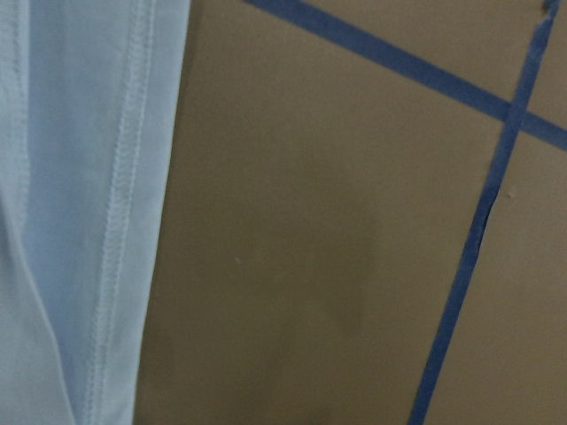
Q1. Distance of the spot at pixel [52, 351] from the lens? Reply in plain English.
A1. In this image, the depth of the spot at pixel [52, 351] is roughly 15.0 centimeters.

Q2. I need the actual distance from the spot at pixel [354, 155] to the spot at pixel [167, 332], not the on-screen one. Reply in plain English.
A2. The direct distance between the spot at pixel [354, 155] and the spot at pixel [167, 332] works out to 10.7 centimeters.

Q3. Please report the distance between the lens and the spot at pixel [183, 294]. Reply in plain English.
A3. The spot at pixel [183, 294] is at a depth of 16.4 centimeters.

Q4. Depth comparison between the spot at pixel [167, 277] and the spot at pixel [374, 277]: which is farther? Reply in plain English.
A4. Of the spot at pixel [167, 277] and the spot at pixel [374, 277], the one with the larger depth is the spot at pixel [374, 277].

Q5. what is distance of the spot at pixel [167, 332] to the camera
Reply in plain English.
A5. The z-distance from the camera to the spot at pixel [167, 332] is 16.4 centimeters.

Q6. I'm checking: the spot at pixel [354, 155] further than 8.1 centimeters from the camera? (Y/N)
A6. Y

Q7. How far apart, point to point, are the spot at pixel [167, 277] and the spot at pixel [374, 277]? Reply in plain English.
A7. The segment joining the spot at pixel [167, 277] and the spot at pixel [374, 277] has a length of 9.2 centimeters.

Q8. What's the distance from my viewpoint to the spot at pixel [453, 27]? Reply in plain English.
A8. The spot at pixel [453, 27] is at a depth of 18.6 centimeters.

